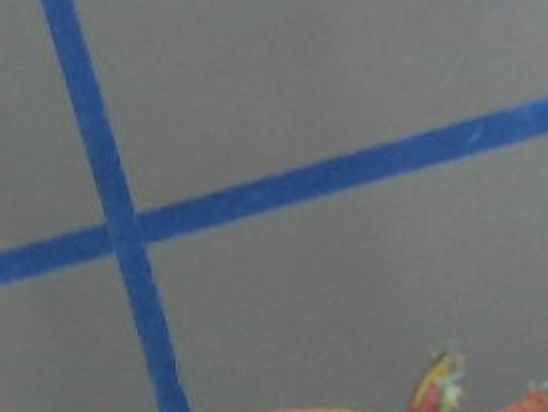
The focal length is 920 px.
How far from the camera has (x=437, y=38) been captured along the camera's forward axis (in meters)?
0.258

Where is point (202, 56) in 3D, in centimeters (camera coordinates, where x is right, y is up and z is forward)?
(-2.1, 4.4, 26.9)

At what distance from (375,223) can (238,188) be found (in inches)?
1.64

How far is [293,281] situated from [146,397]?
0.059 m

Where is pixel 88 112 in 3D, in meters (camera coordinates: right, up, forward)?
(-0.056, 0.028, 0.276)

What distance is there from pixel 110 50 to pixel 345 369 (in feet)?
0.386

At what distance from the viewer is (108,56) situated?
27.3cm

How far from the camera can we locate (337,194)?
0.269 meters

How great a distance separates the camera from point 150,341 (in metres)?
0.284

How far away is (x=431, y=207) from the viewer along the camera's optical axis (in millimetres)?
266

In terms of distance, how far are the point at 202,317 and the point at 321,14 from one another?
9.7cm

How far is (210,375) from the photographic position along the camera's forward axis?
283 millimetres

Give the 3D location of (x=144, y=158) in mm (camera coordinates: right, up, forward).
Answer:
(-39, 14, 276)

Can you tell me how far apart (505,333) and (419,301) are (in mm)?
25

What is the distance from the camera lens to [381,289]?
0.890 feet

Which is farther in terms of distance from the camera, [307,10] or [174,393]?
[174,393]

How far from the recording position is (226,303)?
279mm

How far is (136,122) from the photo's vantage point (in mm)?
275

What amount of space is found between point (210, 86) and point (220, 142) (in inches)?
0.66
